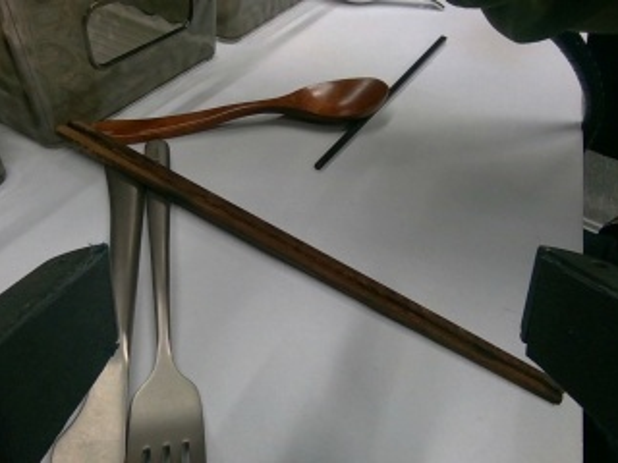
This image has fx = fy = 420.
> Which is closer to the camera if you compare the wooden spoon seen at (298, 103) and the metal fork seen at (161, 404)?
The metal fork
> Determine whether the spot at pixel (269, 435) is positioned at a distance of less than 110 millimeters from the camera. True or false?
False
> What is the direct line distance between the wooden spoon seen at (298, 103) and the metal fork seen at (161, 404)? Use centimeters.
18.6 centimeters
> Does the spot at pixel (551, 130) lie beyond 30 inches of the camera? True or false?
False
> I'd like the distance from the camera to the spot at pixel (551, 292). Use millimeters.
84 millimeters
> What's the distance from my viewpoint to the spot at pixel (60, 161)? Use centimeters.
20.5 centimeters
